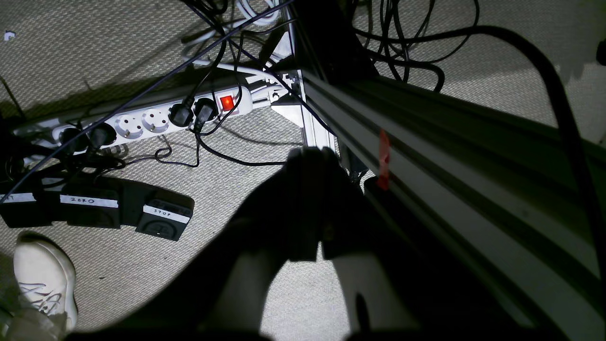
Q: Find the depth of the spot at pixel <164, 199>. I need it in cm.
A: Depth: 59.3 centimetres.
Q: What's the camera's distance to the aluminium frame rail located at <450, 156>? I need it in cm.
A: Around 13.4 centimetres.
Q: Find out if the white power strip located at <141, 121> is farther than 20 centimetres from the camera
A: yes
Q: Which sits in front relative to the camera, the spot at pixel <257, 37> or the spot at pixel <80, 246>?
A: Looks like the spot at pixel <257, 37>.
